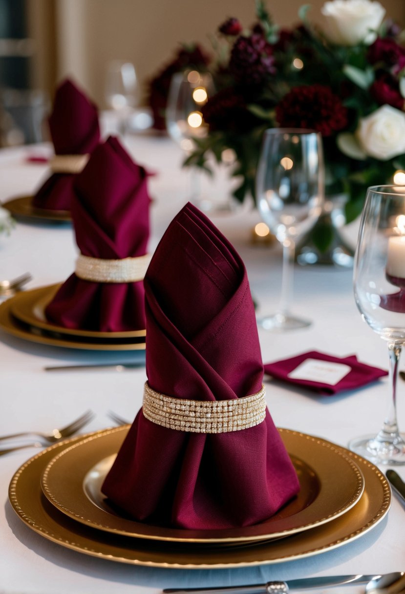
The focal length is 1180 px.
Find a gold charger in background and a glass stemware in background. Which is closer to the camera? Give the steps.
Gold charger in background: pixel (187, 553), depth ≈ 89.0 cm
Glass stemware in background: pixel (289, 203), depth ≈ 149.6 cm
Comparison: 89.0 < 149.6
Answer: gold charger in background
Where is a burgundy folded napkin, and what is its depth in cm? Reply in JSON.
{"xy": [206, 374], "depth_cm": 93.5}
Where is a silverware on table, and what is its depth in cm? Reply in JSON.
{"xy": [95, 367], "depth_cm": 130.7}
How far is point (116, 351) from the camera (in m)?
1.364
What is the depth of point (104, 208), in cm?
138.1
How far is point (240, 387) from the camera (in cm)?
96.3
